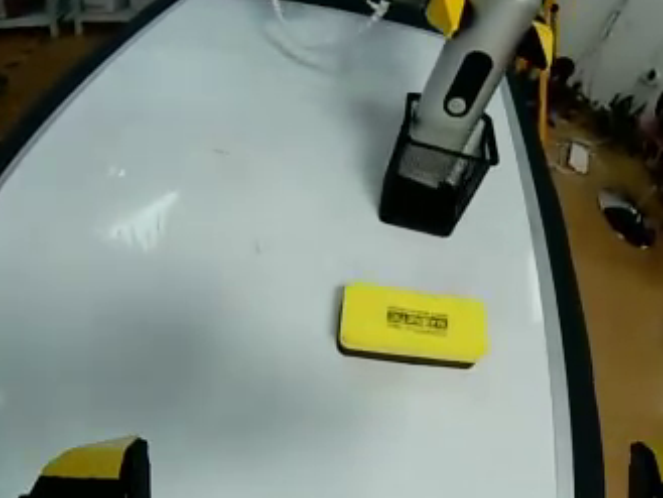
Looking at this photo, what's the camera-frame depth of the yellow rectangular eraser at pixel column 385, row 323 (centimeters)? around 29.8 centimeters
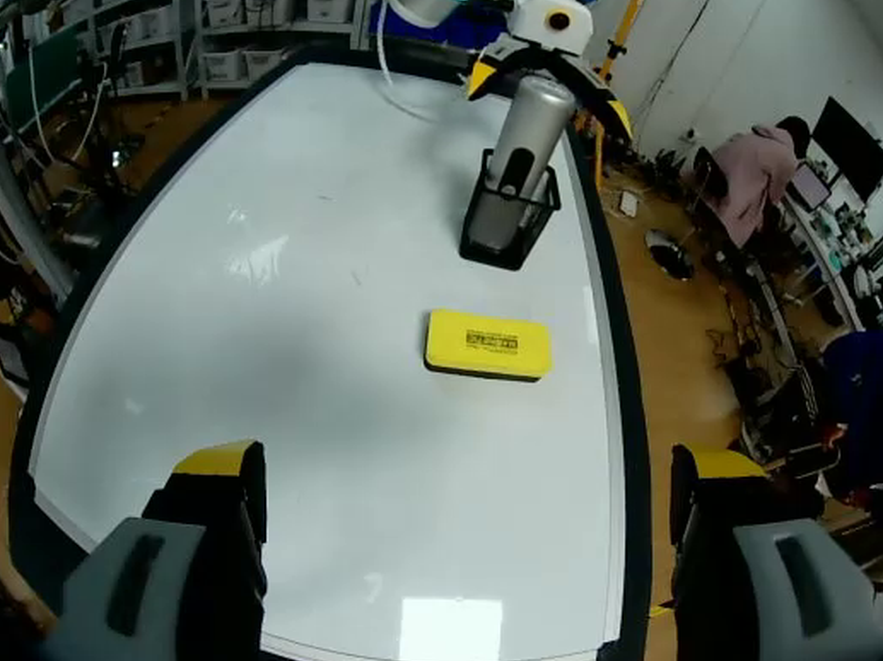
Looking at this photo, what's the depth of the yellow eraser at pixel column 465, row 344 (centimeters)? around 29.8 centimeters
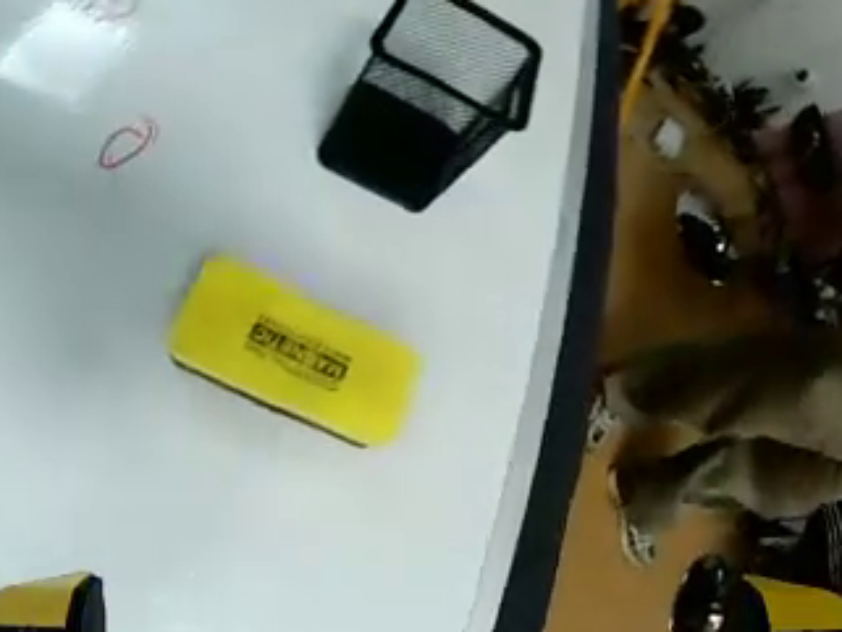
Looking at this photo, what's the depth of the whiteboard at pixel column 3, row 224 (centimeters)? around 21.1 centimeters
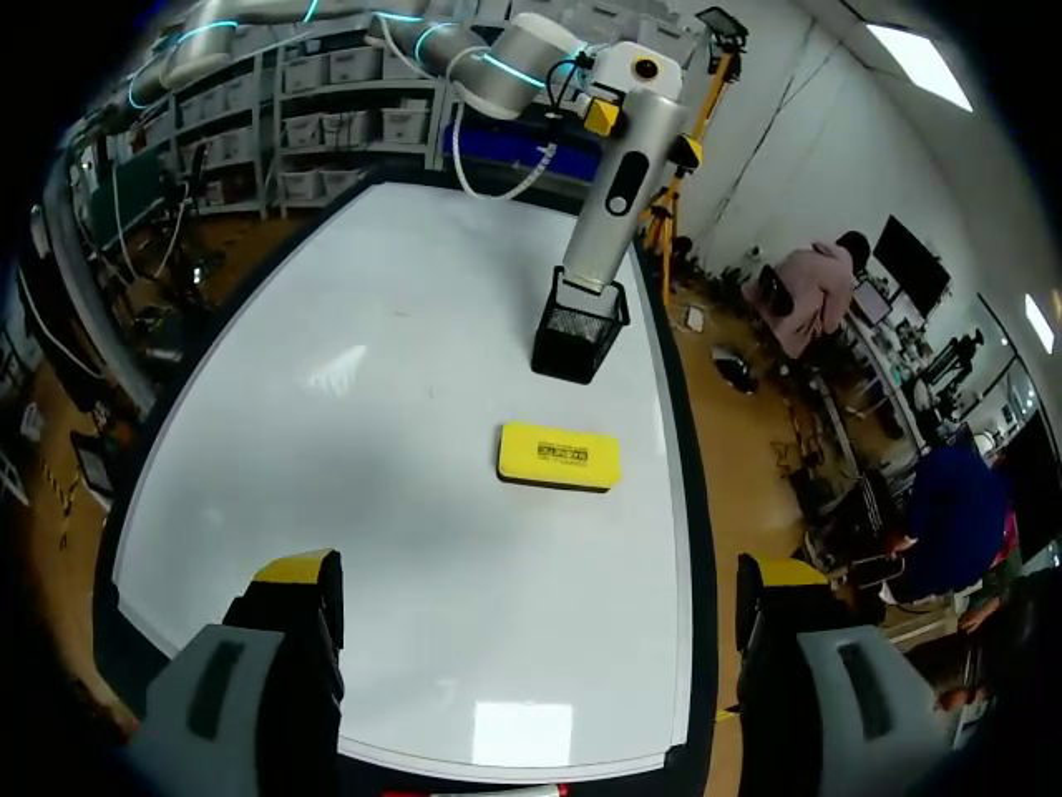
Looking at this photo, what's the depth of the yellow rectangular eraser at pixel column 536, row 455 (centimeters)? around 29.8 centimeters
